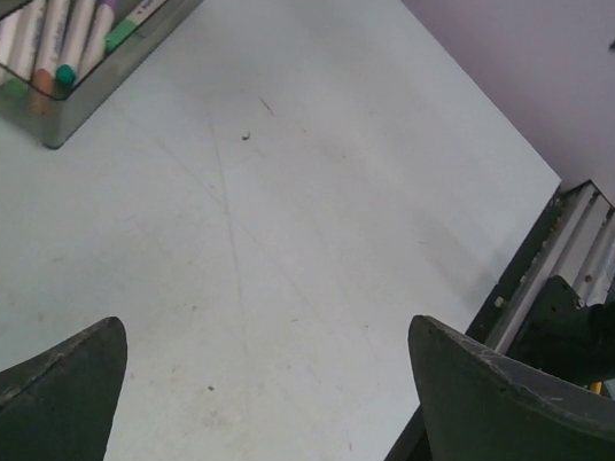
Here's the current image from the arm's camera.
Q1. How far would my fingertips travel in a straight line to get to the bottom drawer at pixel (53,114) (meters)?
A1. 0.223

